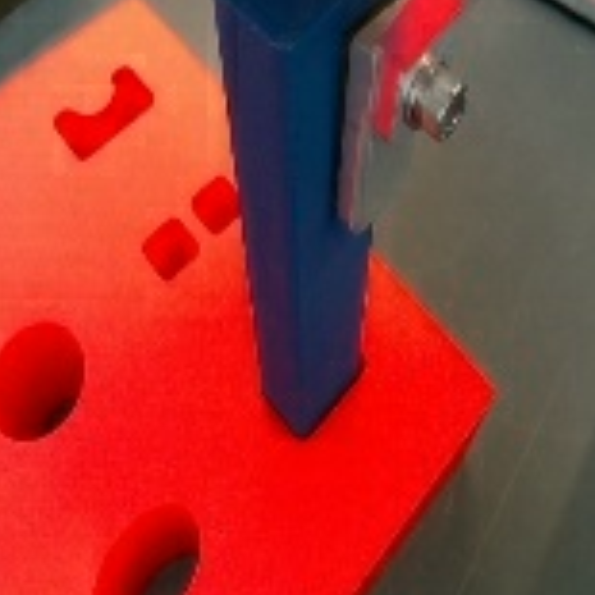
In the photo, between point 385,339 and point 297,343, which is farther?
point 385,339

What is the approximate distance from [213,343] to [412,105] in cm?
12.8

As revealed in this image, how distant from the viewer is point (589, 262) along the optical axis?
29.8cm

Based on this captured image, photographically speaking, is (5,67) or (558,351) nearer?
(558,351)

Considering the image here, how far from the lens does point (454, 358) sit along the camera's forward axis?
0.733 feet

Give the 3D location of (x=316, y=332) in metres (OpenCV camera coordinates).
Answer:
(0.005, 0.007, 0.173)

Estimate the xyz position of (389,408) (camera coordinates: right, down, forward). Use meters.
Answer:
(0.033, 0.030, 0.215)

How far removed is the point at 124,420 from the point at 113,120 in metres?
0.116

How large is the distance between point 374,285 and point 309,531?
0.248ft

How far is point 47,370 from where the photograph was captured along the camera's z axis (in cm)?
24.1

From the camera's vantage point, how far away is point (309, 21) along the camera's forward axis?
0.109 meters

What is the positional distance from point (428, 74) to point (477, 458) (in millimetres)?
177

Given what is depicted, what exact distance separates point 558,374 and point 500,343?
1.06 inches

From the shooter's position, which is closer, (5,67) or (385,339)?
(385,339)

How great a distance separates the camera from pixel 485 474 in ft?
0.840

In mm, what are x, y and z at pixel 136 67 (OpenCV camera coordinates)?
(-76, -82, 281)

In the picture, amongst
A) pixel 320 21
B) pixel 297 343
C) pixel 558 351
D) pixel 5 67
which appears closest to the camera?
pixel 320 21

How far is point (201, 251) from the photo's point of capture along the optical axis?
0.786ft

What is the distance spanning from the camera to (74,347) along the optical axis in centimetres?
23.2

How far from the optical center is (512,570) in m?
0.241

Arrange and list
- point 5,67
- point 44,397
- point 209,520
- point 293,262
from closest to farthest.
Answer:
point 293,262, point 209,520, point 44,397, point 5,67

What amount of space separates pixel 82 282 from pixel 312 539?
0.378 feet

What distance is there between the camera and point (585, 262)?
0.978 feet
